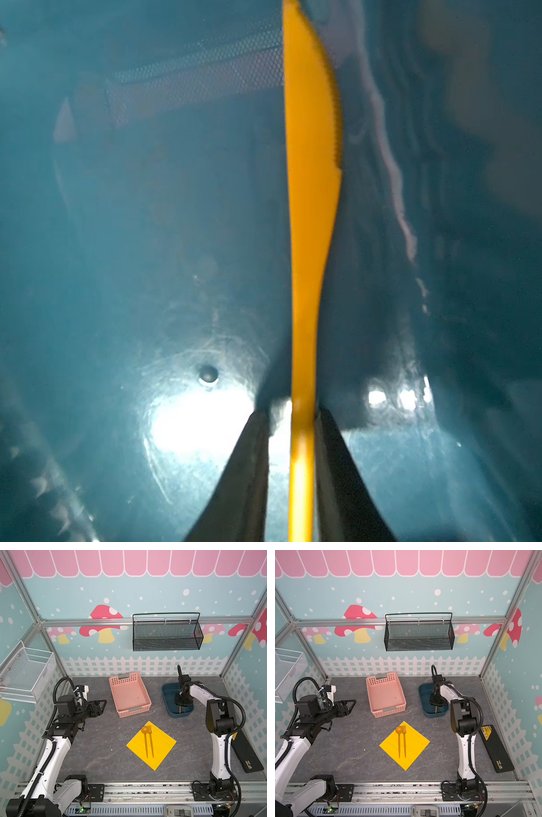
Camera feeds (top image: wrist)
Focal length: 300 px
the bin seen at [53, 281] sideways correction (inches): left by 2.7
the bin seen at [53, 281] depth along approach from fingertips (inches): 0.6
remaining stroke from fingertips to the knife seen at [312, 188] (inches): 0.6
